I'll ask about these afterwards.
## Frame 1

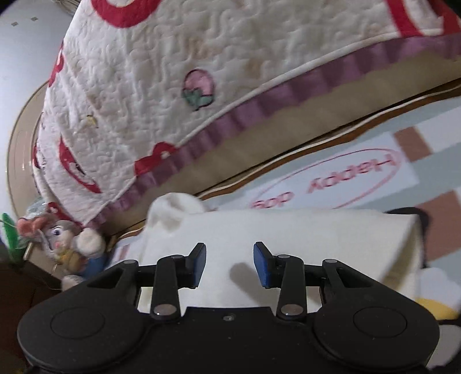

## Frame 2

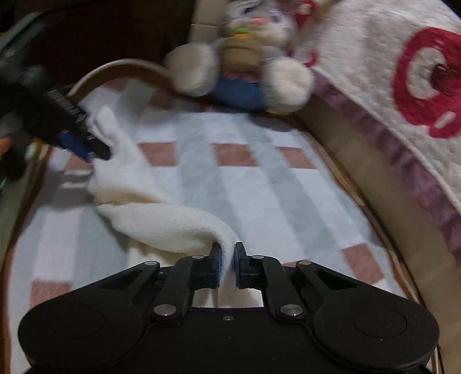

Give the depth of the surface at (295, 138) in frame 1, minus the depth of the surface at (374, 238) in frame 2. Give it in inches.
2.6
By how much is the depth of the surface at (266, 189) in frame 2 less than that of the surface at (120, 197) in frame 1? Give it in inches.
8.5
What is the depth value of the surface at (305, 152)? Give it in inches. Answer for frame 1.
14.5
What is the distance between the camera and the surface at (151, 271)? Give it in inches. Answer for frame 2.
3.2
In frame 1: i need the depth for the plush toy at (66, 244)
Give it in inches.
25.4
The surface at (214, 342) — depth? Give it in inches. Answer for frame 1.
1.8
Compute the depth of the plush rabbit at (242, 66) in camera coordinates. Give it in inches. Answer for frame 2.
15.4
